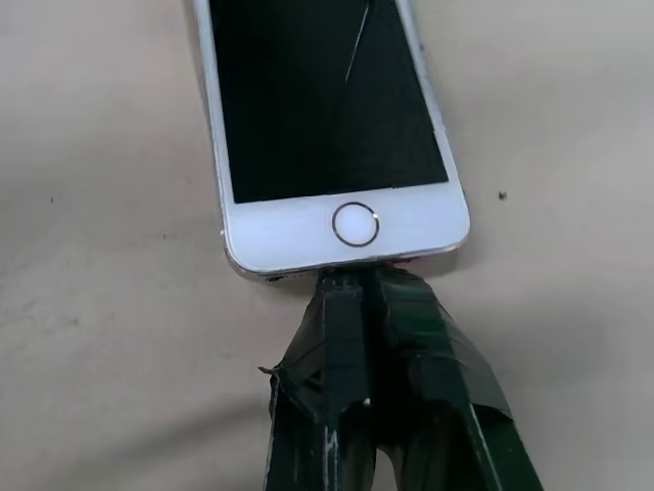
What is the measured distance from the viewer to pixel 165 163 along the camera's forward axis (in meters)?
0.106

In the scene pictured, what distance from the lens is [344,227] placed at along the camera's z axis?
0.091 meters

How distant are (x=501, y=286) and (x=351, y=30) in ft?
0.256

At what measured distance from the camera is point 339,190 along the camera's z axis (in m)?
0.093

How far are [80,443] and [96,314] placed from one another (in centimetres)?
2.8

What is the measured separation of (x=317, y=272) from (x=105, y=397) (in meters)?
0.055

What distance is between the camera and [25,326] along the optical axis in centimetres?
9.2

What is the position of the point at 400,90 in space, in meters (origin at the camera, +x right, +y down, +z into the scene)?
(0.020, -0.039, 0.102)

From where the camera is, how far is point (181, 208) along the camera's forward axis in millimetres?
104

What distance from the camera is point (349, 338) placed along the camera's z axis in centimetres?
6.3

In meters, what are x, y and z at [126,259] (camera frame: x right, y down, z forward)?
(-0.048, 0.003, 0.099)

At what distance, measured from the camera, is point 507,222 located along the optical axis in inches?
4.37

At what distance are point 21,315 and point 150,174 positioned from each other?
0.146 ft

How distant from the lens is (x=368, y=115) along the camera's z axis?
99mm

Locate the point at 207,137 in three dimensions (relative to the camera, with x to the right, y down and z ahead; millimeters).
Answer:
(-31, -29, 109)

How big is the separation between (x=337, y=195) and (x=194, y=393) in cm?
5.6

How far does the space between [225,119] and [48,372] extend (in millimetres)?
70

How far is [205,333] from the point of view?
96mm
